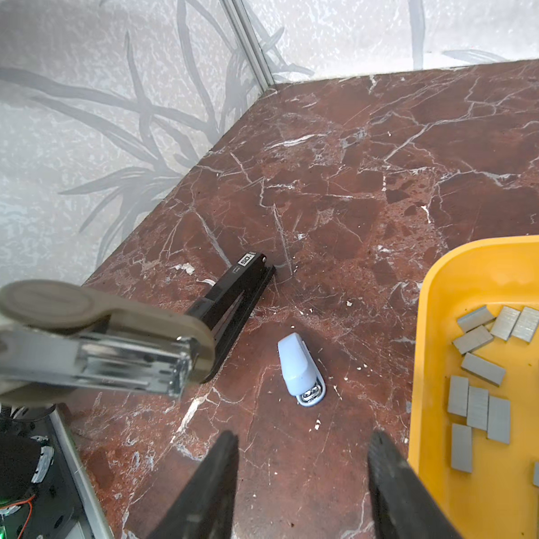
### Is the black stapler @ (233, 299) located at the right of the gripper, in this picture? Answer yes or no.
no

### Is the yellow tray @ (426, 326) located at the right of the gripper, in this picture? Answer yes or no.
yes

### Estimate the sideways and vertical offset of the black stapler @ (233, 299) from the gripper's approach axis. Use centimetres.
You'd move 7.1 centimetres left and 9.4 centimetres down.

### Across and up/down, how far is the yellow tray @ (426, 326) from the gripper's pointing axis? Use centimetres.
It's 8.9 centimetres right and 3.7 centimetres down.

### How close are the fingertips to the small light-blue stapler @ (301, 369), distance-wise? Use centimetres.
Roughly 16.3 centimetres.

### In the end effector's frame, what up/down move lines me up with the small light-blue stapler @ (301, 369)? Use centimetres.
Shift 9.6 centimetres down.

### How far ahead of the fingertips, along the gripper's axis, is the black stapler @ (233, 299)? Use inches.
About 9.2 inches.

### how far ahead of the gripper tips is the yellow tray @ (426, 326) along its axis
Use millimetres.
107 millimetres in the pointing direction.

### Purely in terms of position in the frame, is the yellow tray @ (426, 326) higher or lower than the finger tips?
In the frame, the yellow tray @ (426, 326) appears higher than the finger tips.

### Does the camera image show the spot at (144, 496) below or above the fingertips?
The spot at (144, 496) appears below the fingertips in the camera image.

